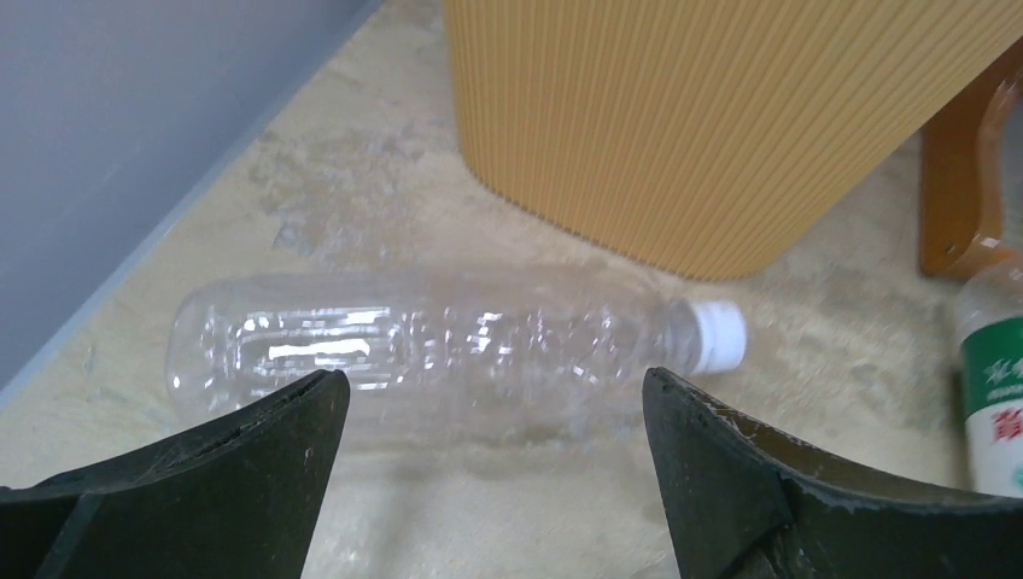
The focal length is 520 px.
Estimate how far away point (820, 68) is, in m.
0.154
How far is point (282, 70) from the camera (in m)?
0.347
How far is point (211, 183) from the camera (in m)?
0.279
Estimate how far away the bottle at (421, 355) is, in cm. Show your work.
Real size: about 20.8 cm
Edges: (166, 359), (743, 350)
Apparent size = sqrt((743 - 166)^2 + (359 - 350)^2) = 577 px
Depth = focal length * real size / apparent size = 520 * 20.8 / 577 = 18.7 cm
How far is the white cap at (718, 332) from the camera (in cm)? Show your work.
Real size: about 2.9 cm
Edges: (718, 300), (719, 371)
Apparent size = sqrt((719 - 718)^2 + (371 - 300)^2) = 71 px
Depth = focal length * real size / apparent size = 520 * 2.9 / 71 = 21.2 cm
